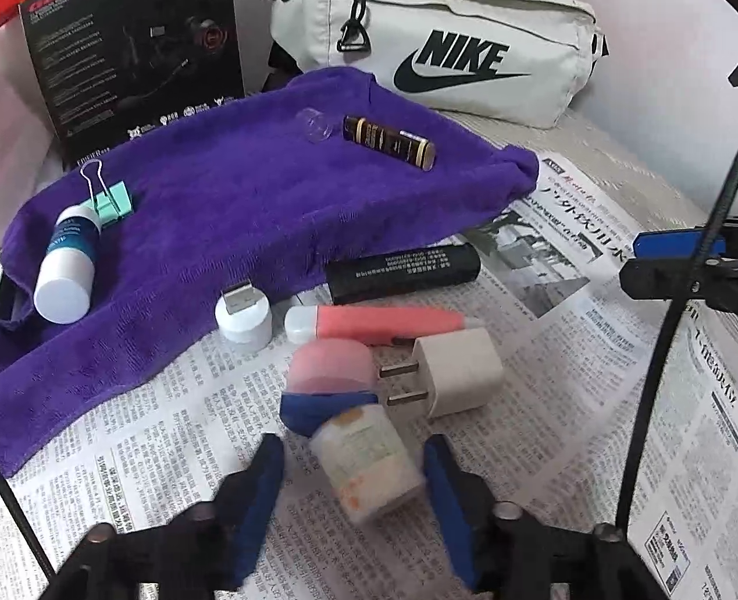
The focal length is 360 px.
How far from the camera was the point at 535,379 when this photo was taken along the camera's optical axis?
147mm

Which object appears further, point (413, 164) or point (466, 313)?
point (413, 164)

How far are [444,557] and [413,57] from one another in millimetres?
384

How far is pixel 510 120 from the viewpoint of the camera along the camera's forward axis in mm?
352

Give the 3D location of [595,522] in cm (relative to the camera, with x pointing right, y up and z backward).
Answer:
(9.4, -8.5, -10.1)

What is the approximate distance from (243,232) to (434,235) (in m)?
0.108

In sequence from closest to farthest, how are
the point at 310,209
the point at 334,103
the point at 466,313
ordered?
the point at 466,313, the point at 310,209, the point at 334,103

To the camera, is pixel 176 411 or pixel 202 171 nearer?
pixel 176 411

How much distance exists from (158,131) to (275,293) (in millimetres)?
211

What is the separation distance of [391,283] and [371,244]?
0.075ft

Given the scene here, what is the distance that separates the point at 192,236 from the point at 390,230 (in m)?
0.117

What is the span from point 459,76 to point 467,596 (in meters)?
0.401

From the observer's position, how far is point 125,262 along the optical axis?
0.182 meters

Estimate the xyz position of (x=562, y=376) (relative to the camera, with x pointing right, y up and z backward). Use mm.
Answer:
(92, -33, -148)

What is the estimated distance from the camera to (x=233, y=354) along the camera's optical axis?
151mm

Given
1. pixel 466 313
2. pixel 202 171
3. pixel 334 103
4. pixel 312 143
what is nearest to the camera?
pixel 466 313

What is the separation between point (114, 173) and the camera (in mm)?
232

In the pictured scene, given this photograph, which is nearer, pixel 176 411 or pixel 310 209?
pixel 176 411

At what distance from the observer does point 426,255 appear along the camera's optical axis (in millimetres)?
178

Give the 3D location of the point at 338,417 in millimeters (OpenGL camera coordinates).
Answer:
(-10, -38, -111)

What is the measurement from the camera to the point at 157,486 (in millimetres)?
110

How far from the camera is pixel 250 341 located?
142 millimetres

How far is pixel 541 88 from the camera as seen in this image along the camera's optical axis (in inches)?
12.30
